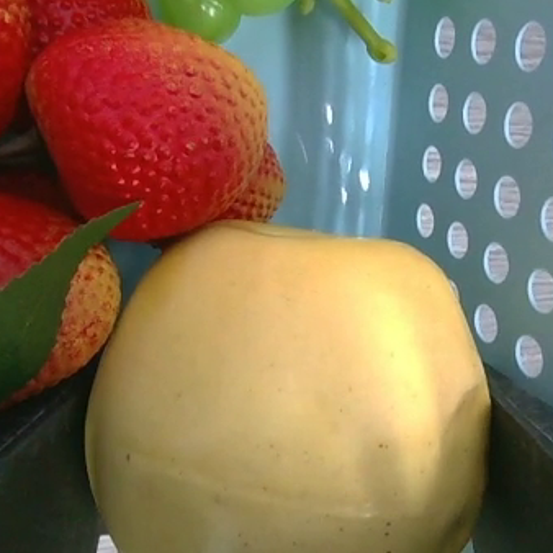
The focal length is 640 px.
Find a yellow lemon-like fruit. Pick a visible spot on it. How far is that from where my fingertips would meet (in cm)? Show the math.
Where the fingertips would meet: pixel (283, 370), depth: about 14.9 cm
Yellow lemon-like fruit: pixel (285, 442), depth: about 9.3 cm
Ahead = object depth - fingertip depth = 9.3 - 14.9 = -5.6 cm
Right of the fingertips: about 0.1 cm
Down from the fingertips: about 0.4 cm
Total distance = sqrt(ahead^2 + right^2 + down^2) = sqrt((-5.6)^2 + 0.1^2 + 0.4^2) = 5.6 cm
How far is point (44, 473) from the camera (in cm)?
10.0
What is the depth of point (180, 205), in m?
0.104
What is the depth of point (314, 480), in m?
0.092
